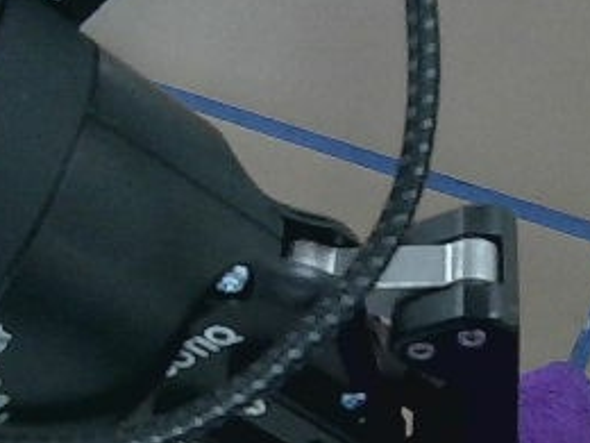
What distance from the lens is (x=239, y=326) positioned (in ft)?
0.512

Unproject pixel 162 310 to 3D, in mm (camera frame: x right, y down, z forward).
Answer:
(-20, 13, 155)

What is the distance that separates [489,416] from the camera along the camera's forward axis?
0.577ft

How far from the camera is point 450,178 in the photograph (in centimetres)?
56.5

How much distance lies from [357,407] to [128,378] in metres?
0.041

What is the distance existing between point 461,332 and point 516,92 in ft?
1.401

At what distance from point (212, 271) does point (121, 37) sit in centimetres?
56.2

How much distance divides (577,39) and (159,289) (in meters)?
0.455

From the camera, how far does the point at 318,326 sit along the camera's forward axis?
15.2 cm

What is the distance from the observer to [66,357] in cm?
15.3

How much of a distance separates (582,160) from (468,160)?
0.197 ft

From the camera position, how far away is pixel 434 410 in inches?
7.04

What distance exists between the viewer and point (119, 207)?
150 mm

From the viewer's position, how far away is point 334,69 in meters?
0.620

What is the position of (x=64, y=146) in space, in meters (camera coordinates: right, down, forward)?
(-0.031, -0.010, 0.146)

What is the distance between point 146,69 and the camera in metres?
0.678

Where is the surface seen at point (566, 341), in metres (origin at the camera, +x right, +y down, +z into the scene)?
(0.133, 0.059, 0.507)

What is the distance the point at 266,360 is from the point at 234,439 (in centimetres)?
3.0
